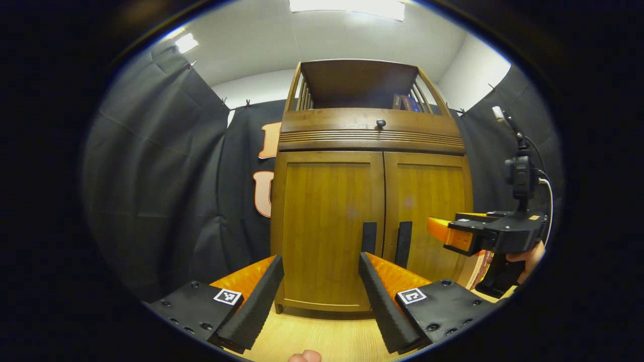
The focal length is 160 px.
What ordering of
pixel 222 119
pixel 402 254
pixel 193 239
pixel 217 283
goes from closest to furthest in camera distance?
pixel 217 283 → pixel 402 254 → pixel 193 239 → pixel 222 119

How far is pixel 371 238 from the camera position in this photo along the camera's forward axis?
308mm

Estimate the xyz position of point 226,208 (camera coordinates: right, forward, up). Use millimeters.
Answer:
(-659, 979, -193)

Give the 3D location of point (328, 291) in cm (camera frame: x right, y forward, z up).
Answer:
(1.9, 31.4, -30.0)

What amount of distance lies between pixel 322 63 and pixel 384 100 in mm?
436

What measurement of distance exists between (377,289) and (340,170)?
0.296 meters

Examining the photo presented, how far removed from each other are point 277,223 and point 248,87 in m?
1.720

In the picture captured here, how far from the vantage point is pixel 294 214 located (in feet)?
1.146

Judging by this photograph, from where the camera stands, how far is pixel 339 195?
0.344 m

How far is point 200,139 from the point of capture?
0.865 m

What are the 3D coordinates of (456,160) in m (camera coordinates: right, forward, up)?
(0.361, 0.313, 0.073)

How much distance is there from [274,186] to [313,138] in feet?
0.536

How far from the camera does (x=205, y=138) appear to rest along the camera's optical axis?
2.978 feet

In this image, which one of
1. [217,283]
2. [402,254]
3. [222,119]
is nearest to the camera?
[217,283]

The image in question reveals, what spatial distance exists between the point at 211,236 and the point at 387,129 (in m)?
1.173

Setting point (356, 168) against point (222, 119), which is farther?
point (222, 119)

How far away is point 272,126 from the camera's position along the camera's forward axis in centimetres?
106.8

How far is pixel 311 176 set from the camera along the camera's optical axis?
35.9cm

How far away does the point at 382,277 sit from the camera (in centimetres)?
9.0

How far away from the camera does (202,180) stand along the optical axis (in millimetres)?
896

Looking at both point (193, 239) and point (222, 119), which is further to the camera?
point (222, 119)

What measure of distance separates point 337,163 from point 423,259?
34.7 cm

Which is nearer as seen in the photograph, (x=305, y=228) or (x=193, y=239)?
(x=305, y=228)
